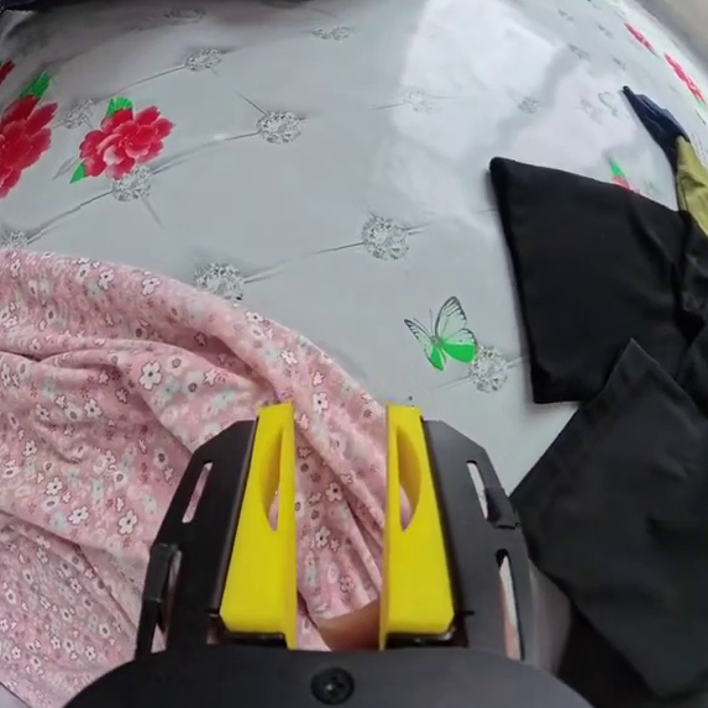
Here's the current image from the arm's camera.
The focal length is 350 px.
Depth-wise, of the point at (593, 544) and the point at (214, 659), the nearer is the point at (214, 659).
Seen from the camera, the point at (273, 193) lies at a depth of 23 cm.
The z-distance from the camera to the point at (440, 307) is 24 cm.
